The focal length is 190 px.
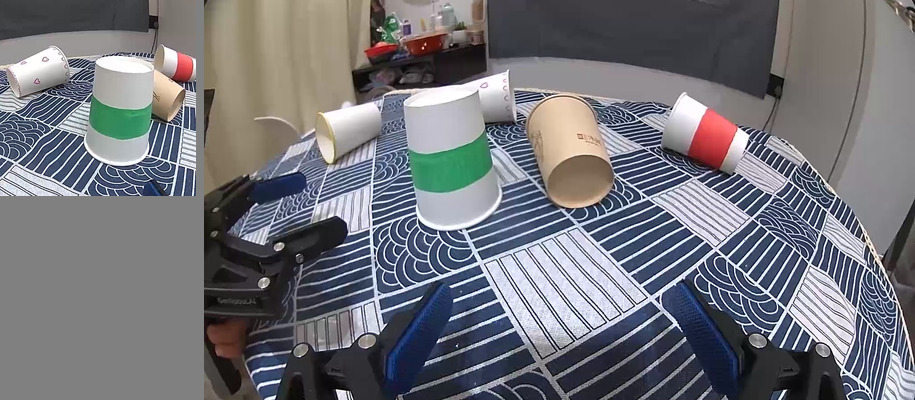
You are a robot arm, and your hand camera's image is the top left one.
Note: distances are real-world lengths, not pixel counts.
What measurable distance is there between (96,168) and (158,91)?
4.99 inches

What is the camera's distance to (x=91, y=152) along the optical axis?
0.191 m

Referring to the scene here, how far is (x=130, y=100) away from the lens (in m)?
0.157

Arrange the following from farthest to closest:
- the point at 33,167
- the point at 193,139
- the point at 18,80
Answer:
the point at 18,80
the point at 193,139
the point at 33,167

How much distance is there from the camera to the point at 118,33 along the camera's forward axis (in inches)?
43.71

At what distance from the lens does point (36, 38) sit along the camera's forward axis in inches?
38.61

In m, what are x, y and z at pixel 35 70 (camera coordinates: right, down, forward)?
(-0.095, -0.044, 0.286)

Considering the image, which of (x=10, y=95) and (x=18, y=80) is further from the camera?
(x=10, y=95)

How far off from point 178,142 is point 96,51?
0.967m

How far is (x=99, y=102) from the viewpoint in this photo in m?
0.168

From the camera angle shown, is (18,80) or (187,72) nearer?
(18,80)

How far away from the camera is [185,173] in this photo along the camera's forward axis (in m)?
0.172

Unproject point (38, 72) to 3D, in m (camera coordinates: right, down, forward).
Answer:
(-0.091, -0.041, 0.289)

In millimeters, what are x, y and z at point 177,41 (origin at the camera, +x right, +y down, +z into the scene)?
(463, -333, 1017)

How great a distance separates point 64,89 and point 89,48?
0.816m

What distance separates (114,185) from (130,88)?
0.277 ft

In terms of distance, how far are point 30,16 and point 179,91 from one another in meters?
0.928

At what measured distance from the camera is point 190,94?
344 millimetres

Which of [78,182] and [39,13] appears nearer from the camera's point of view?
[78,182]

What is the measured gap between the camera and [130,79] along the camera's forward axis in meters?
0.150

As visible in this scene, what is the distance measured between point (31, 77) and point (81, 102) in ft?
0.280

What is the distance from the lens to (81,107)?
0.278 metres

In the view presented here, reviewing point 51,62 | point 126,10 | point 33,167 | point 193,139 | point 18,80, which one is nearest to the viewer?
point 33,167
